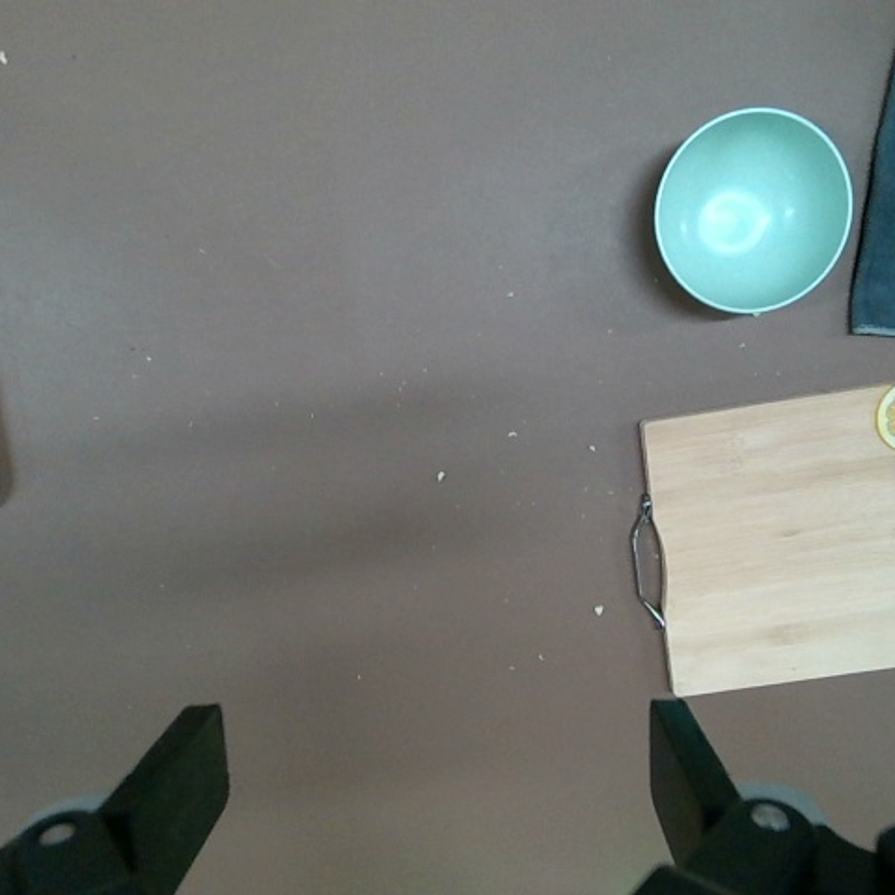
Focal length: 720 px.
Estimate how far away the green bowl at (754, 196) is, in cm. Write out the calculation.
Physical size: about 13.5 cm
Opposite edges: (753, 109), (753, 312)
Apparent size = 312 - 109 = 203 px
Depth = focal length * physical size / apparent size = 720 * 13.5 / 203 = 47.9 cm
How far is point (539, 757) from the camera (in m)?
0.628
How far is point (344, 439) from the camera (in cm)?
57.4
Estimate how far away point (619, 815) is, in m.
0.638
